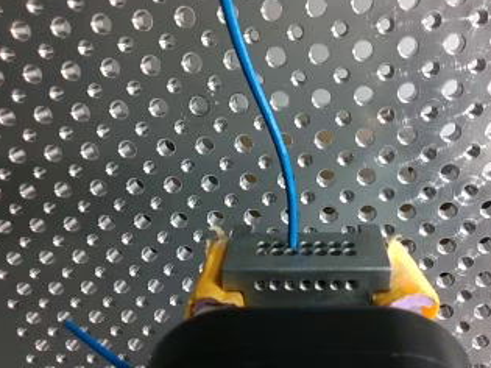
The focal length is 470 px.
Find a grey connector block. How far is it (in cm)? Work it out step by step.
Location: (326, 273)
Opposite edges: (223, 267), (388, 265)
Span in the image = √((388 - 223)² + (267 - 265)²) = 165 px
Actual span ≈ 4.1 cm
Distance from the camera = focal length · actual span / span in the image = 470 · 4.1 / 165 = 11.7 cm
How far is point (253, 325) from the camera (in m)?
0.079
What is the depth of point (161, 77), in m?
0.225
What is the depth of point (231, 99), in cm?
22.6
